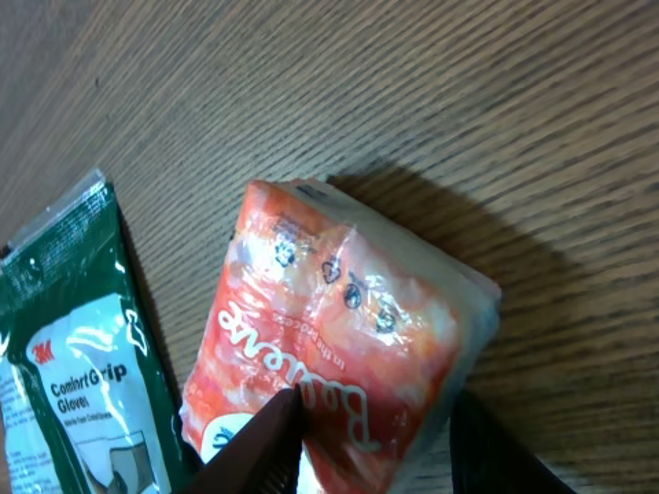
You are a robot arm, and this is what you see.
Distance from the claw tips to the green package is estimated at 0.13 meters.
